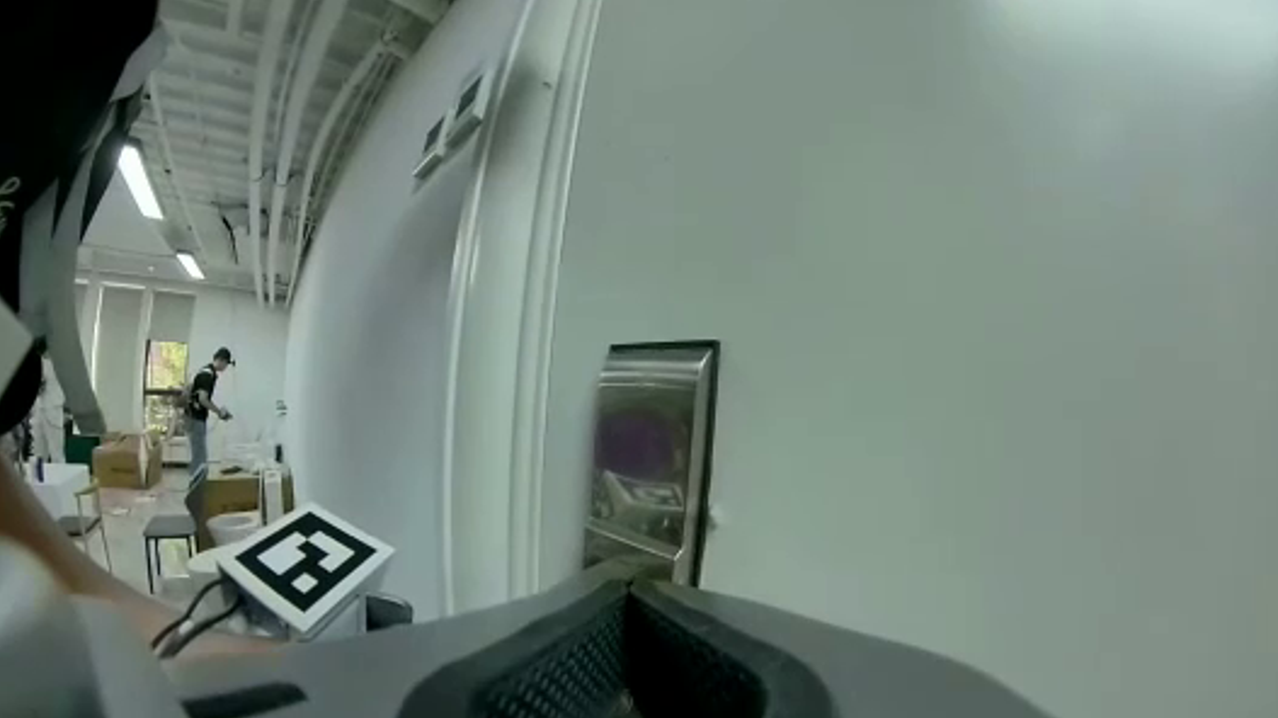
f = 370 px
A ruler laid along the plate at [653, 442] would read about 11.6 cm.
